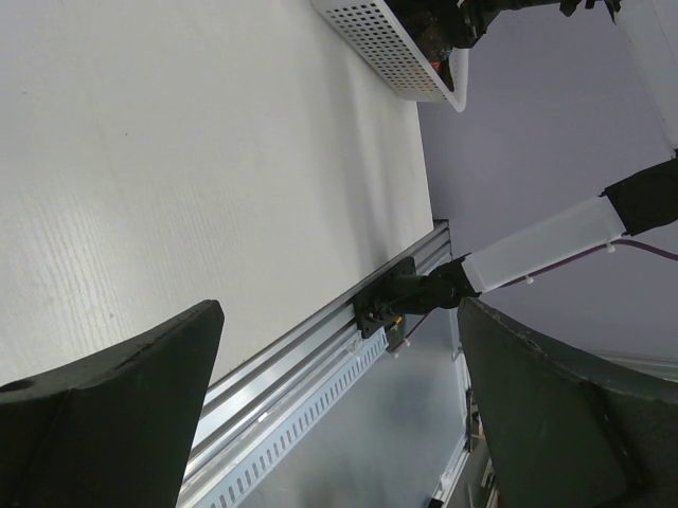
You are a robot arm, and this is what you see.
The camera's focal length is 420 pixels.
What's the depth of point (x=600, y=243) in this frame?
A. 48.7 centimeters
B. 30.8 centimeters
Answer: A
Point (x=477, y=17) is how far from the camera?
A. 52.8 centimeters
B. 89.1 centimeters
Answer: A
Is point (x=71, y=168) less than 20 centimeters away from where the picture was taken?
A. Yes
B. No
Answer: B
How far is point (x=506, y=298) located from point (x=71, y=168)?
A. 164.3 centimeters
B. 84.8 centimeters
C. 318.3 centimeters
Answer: B
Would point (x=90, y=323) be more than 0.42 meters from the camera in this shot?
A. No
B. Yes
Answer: A
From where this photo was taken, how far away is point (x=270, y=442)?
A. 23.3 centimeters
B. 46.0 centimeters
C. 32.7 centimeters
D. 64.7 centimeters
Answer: B
